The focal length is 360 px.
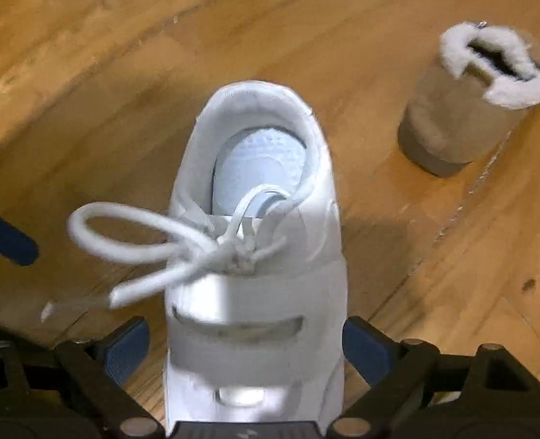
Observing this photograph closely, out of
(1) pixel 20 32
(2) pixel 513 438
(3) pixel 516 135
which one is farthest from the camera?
(1) pixel 20 32

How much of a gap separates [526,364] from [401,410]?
0.795 feet

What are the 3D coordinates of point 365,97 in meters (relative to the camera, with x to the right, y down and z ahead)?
(0.085, -0.108, 0.301)

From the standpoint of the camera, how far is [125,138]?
285 mm

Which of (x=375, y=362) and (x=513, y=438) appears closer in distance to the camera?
(x=513, y=438)

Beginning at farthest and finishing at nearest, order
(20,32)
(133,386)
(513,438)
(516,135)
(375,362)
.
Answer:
1. (20,32)
2. (516,135)
3. (133,386)
4. (375,362)
5. (513,438)

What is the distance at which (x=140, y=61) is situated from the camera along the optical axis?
0.32m

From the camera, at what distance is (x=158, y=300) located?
235mm

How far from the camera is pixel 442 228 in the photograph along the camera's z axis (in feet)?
0.83

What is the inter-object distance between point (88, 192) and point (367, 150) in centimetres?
22.6

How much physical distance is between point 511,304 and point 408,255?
9.9 centimetres

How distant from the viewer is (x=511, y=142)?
28.8 centimetres

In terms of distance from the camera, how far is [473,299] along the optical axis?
0.23 m

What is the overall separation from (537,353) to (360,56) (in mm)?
309

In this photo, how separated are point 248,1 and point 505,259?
0.36m

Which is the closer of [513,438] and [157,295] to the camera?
[513,438]

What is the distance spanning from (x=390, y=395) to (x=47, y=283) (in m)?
0.26

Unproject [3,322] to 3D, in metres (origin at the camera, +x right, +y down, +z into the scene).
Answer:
(-0.213, 0.082, 0.224)

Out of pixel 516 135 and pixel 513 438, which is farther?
pixel 516 135

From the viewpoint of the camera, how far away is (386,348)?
3.71 inches

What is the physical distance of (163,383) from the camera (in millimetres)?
214

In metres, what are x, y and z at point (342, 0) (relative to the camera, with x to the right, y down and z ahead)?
(0.088, -0.253, 0.358)

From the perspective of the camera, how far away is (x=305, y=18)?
343mm
